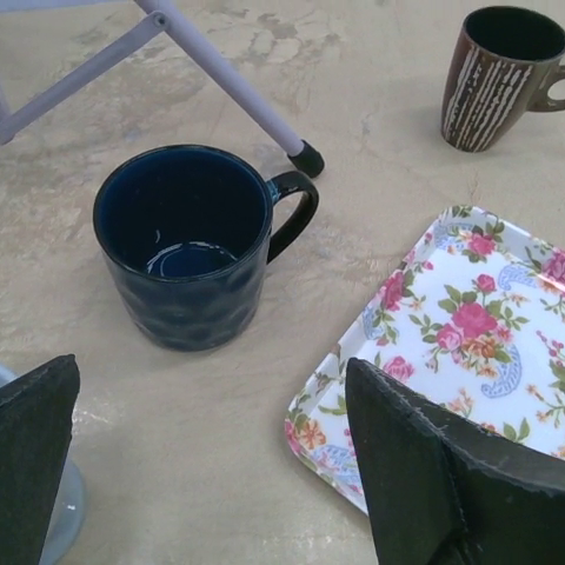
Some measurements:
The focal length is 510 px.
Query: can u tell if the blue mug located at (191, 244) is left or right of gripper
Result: left
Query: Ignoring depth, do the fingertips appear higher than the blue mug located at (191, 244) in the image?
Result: no
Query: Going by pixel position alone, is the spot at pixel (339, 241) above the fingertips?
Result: yes
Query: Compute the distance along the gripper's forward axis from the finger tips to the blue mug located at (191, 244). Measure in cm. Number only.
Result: 15.4
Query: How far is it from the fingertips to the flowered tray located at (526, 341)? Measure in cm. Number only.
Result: 23.5
